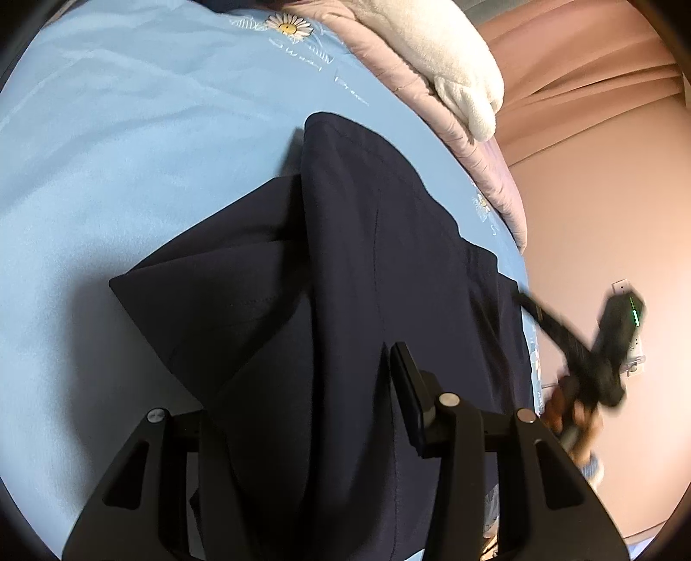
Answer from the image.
nearer the camera, the surface at (448,132) or the surface at (466,229): The surface at (466,229)
the surface at (154,336) → the surface at (567,221) length: 1485 mm
depth at the surface at (154,336): 95 mm
the surface at (567,221) z distance from camera: 940 mm
